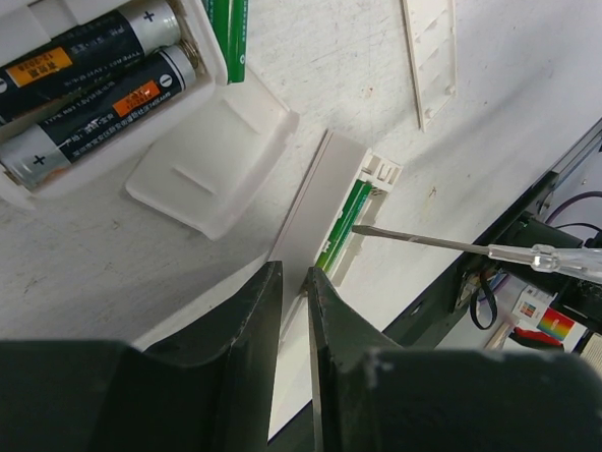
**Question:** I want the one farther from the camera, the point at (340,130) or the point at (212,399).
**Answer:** Of the point at (340,130) and the point at (212,399), the more remote from the camera is the point at (340,130).

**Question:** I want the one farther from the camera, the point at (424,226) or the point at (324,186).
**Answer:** Of the point at (424,226) and the point at (324,186), the more remote from the camera is the point at (424,226).

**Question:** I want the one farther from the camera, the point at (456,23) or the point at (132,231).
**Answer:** Of the point at (456,23) and the point at (132,231), the more remote from the camera is the point at (456,23).

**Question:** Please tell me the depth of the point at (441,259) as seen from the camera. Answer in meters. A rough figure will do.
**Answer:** From the lens, the point at (441,259) is about 0.31 meters away.

